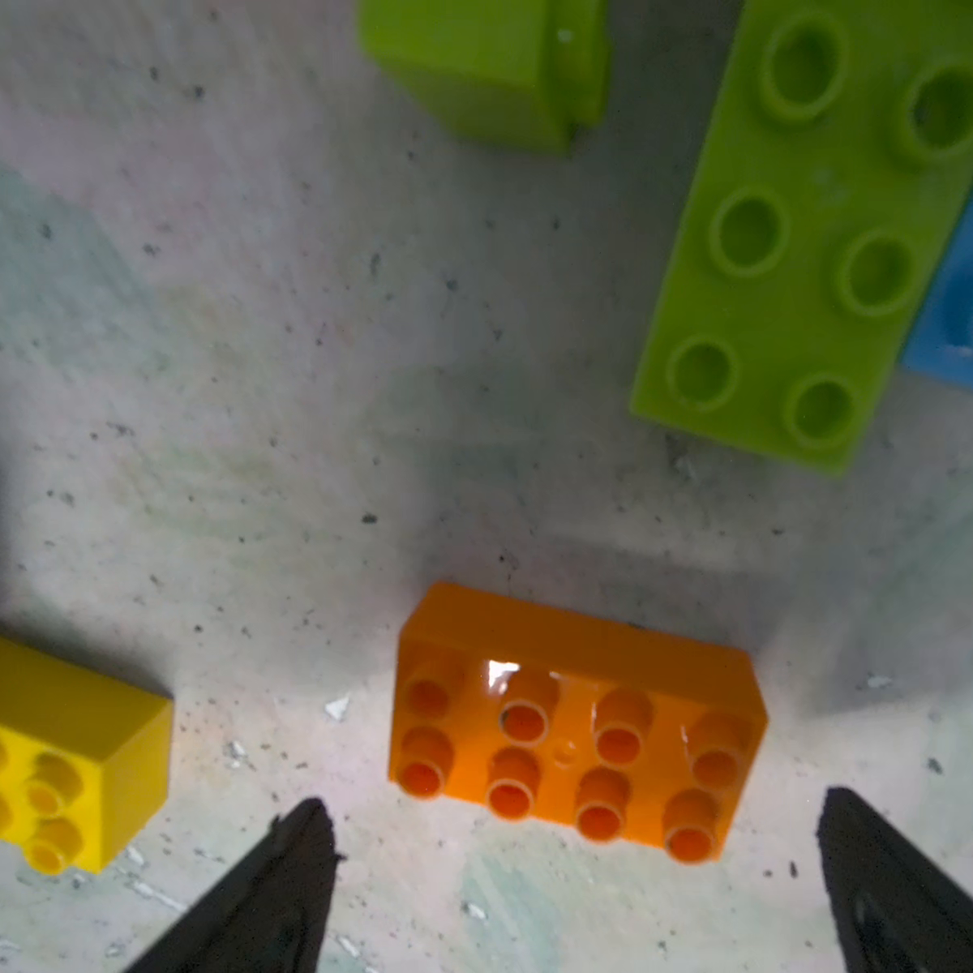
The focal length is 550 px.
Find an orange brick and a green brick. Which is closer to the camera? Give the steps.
Orange brick: at (564, 717), depth ≈ 9.5 cm
Green brick: at (867, 92), depth ≈ 6.2 cm
Depths: 6.2 < 9.5
Closer: green brick
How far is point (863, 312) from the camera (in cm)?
6.7
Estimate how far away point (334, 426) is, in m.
0.10
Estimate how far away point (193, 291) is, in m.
0.10
